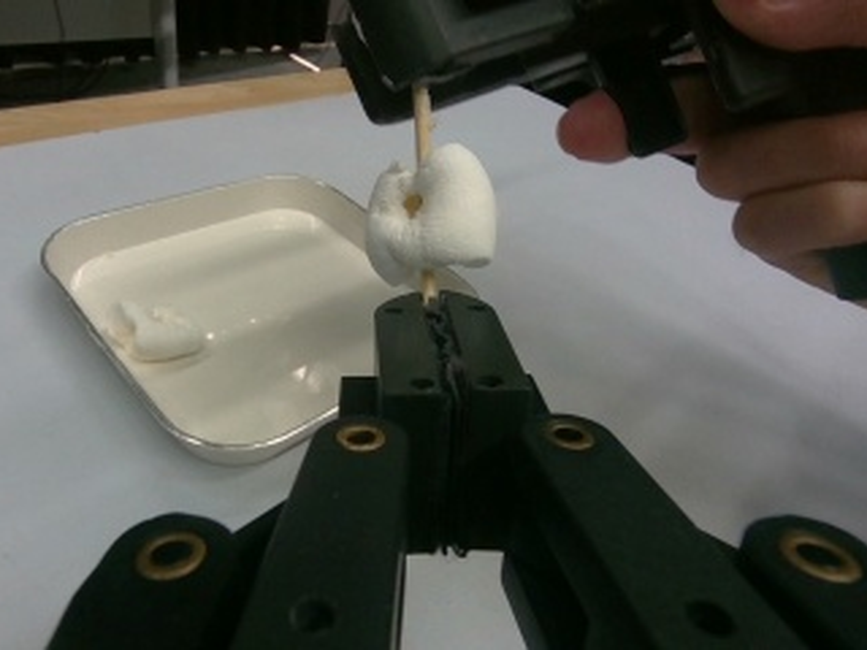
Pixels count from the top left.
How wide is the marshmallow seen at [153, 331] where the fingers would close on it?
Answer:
approximately 2.1 centimetres
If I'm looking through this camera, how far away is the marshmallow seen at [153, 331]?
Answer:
approximately 21.7 centimetres
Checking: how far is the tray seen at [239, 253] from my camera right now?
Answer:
approximately 28.8 centimetres
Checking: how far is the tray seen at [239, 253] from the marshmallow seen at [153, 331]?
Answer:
approximately 8.2 centimetres
